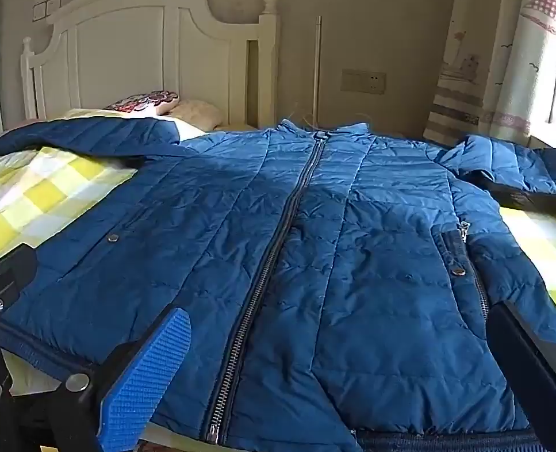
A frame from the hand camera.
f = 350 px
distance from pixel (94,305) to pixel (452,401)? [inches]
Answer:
The distance from pixel (94,305) to pixel (452,401) is 10.5 inches.
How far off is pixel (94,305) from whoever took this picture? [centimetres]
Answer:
The z-distance from the camera to pixel (94,305) is 25.6 centimetres.
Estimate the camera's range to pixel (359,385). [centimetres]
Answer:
The z-distance from the camera to pixel (359,385) is 19.5 centimetres.
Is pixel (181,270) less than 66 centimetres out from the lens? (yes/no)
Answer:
Yes
